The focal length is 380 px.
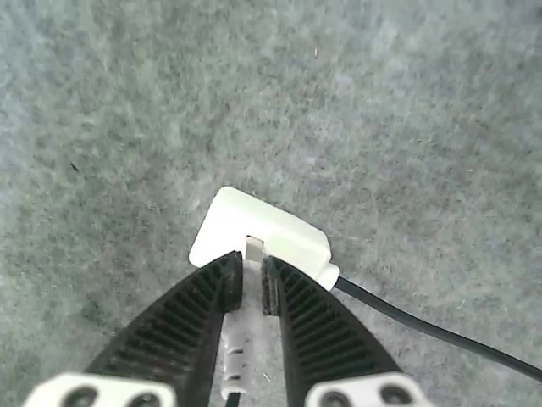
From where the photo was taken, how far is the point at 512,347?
6.81 inches

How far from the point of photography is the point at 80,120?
137 mm

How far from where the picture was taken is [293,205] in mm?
148

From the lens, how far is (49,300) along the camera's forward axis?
166mm

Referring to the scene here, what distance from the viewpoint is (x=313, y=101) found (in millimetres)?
134

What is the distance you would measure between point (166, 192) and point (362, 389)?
103 millimetres

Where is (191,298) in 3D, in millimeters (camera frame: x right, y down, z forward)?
(-24, 26, 107)

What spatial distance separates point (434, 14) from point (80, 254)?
15.9 centimetres

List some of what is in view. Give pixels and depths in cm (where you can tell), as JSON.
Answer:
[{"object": "black cord", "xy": [406, 319]}, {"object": "white plug", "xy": [237, 348]}, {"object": "grey mat", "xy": [406, 102], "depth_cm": 13.4}, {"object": "white socket", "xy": [258, 228], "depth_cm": 14.2}]

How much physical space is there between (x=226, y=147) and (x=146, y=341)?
0.075m

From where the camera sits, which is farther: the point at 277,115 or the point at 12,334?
the point at 12,334

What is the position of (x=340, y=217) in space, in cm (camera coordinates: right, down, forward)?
(2.4, 0.5, 15.0)

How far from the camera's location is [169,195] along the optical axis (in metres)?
0.147

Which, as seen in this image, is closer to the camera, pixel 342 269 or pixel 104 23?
pixel 104 23

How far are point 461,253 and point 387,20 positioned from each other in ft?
0.308

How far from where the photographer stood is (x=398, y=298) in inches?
6.45

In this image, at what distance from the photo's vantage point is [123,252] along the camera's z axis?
0.157 metres

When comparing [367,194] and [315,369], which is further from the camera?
[367,194]
